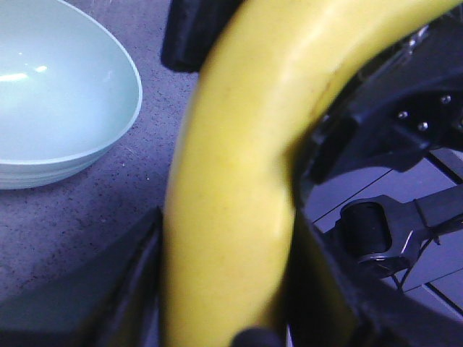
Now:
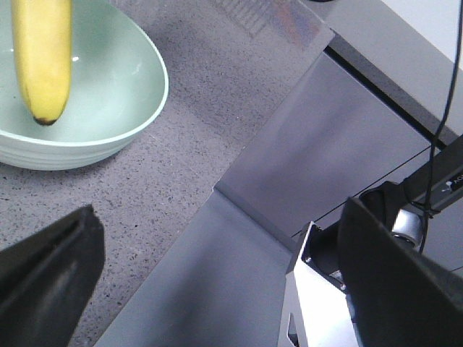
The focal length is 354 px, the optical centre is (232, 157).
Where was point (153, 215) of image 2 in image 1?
hidden
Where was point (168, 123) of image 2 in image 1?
[145, 135]
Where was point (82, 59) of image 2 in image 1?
[51, 69]
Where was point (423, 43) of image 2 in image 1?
hidden
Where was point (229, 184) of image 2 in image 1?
hidden
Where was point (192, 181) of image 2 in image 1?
hidden
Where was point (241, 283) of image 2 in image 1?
hidden
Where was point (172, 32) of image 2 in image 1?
[151, 40]
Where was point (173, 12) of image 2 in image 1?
[153, 20]
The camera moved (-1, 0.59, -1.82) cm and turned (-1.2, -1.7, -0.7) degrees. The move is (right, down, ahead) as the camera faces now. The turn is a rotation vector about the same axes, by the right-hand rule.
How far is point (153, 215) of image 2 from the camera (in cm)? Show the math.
Same point in image 1: hidden, so can't triangulate
Estimated depth ~ 36.2 cm
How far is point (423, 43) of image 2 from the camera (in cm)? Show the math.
Same point in image 1: hidden, so can't triangulate
Estimated depth ~ 89.9 cm
